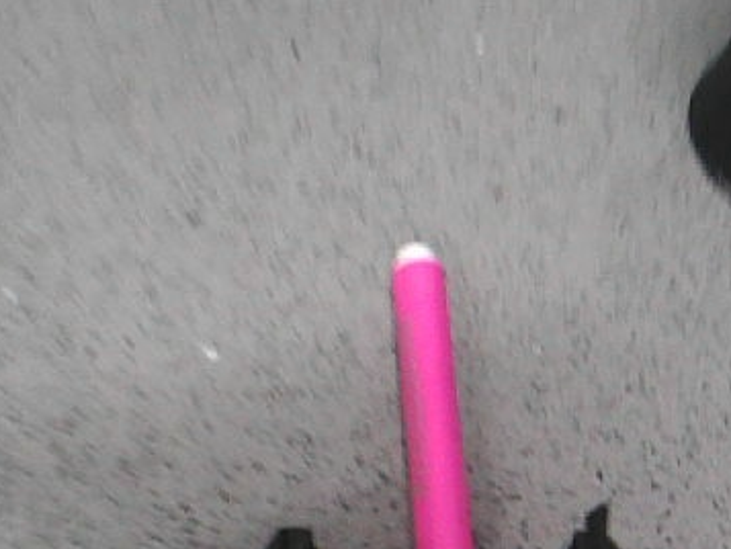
Camera distance of the surface at <195, 511> (inches)? Use a full sentence. Answer: From the viewpoint of this photo, the surface at <195, 511> is 10.9 inches away.
Could you check which is nearer to the camera, the surface at <560, 384> or the surface at <197, 35>? Use a full sentence. Answer: Of the surface at <560, 384> and the surface at <197, 35>, the shallower in depth is the surface at <560, 384>.
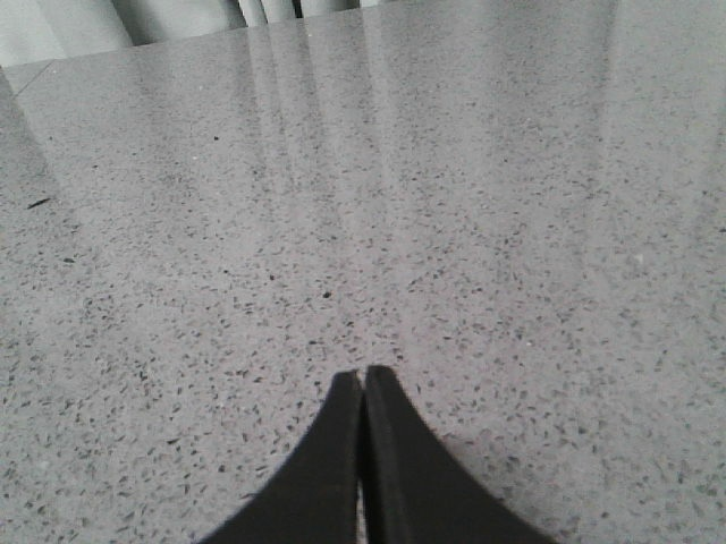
Camera distance of the surface at <146, 172> (inches)? Use a full sentence. Answer: From the viewpoint of this photo, the surface at <146, 172> is 12.6 inches away.
Could you check which is nearer to the camera, the surface at <385, 264> or the surface at <488, 173>? Use a full sentence. Answer: Of the surface at <385, 264> and the surface at <488, 173>, the shallower in depth is the surface at <385, 264>.
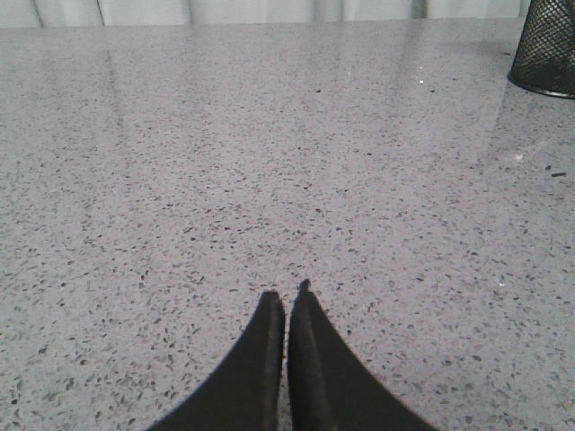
Camera distance of the surface at <437, 404> (inches)? Use a full sentence. Answer: From the viewpoint of this photo, the surface at <437, 404> is 5.8 inches away.
Could you check which is nearer to the camera, the surface at <308, 87> or the surface at <278, 215>? Use a full sentence. Answer: Of the surface at <308, 87> and the surface at <278, 215>, the shallower in depth is the surface at <278, 215>.
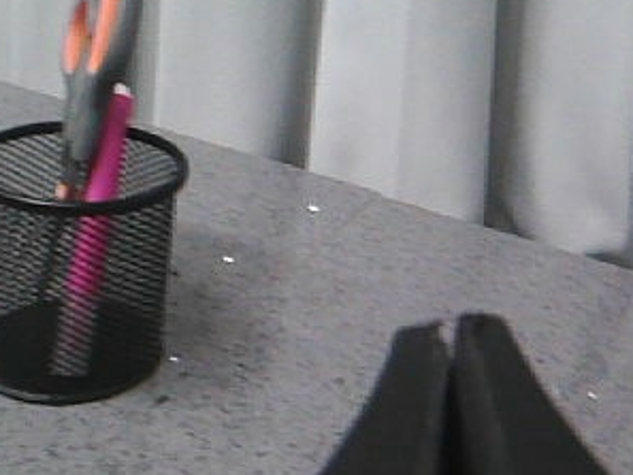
Camera distance of the surface at <192, 199> (inches)? Use a full sentence. Answer: From the viewpoint of this photo, the surface at <192, 199> is 26.1 inches away.
Could you check which is nearer to the camera, the surface at <542, 188> or the surface at <148, 363>? Use a full sentence. Answer: Of the surface at <542, 188> and the surface at <148, 363>, the shallower in depth is the surface at <148, 363>.
